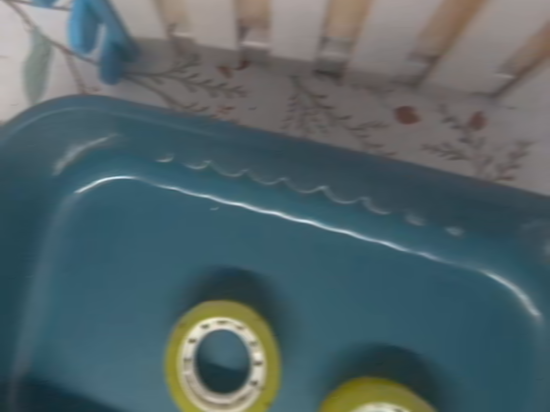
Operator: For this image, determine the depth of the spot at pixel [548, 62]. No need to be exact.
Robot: Depth: 21 cm.
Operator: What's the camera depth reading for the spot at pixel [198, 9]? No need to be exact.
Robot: I'd say 20 cm.
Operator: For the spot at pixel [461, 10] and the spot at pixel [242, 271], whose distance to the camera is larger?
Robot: The spot at pixel [242, 271] is the more distant one.
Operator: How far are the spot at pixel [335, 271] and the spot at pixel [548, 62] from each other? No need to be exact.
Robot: About 10 cm.
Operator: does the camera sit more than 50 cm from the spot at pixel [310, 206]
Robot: No
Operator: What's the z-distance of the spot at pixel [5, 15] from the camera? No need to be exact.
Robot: 26 cm from the camera.
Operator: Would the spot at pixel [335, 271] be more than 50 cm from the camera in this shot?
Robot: No
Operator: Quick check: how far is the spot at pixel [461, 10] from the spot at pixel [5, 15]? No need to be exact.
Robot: The distance is about 21 cm.
